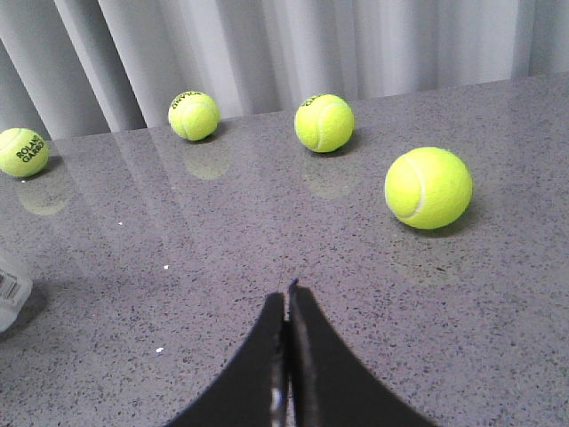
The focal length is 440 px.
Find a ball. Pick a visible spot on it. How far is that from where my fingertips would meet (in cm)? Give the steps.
Where the fingertips would meet: at (293, 323), depth ≈ 11.7 cm
Ball: at (428, 181), depth ≈ 33.3 cm
Forward = object depth - fingertip depth = 33.3 - 11.7 = 21.6 cm
Right of the fingertips ≈ 10.8 cm
Down from the fingertips ≈ -4.8 cm
Straight-line distance = sqrt(forward^2 + right^2 + down^2) = sqrt(21.6^2 + 10.8^2 + (-4.8)^2) = 24.6 cm
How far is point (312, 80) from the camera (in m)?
0.646
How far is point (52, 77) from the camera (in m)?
0.694
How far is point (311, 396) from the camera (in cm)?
7.0
